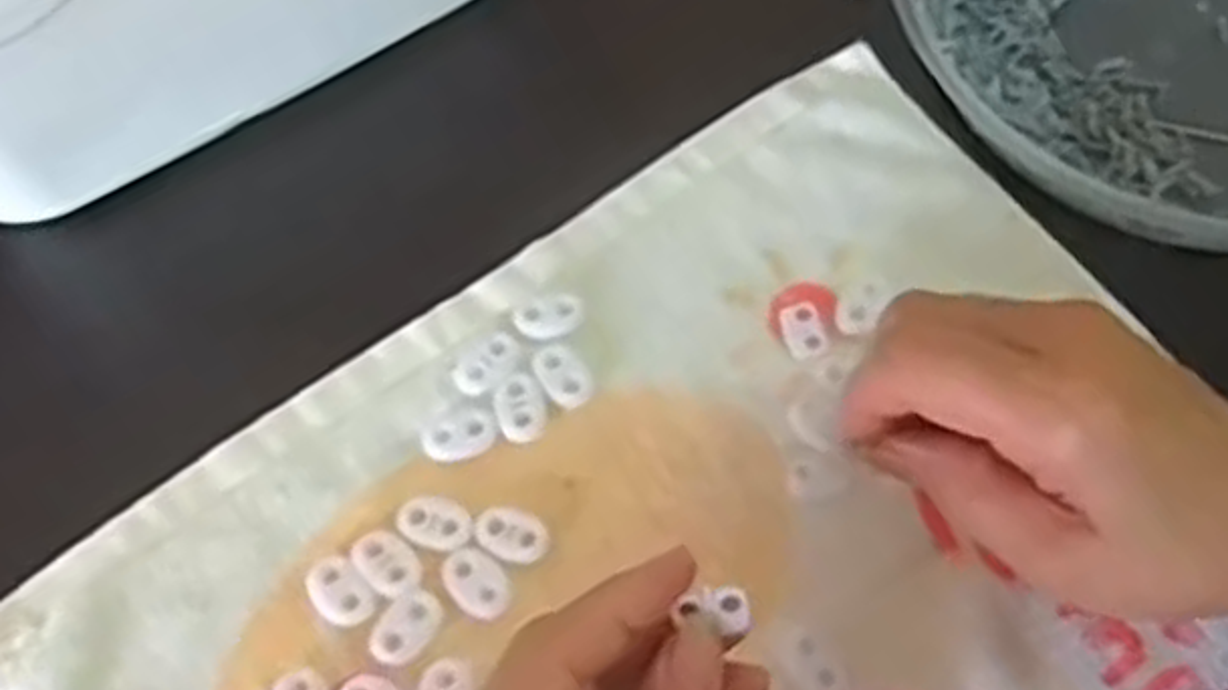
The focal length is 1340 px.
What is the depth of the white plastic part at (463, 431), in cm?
40.1
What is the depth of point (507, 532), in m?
0.386
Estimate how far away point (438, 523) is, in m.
0.387
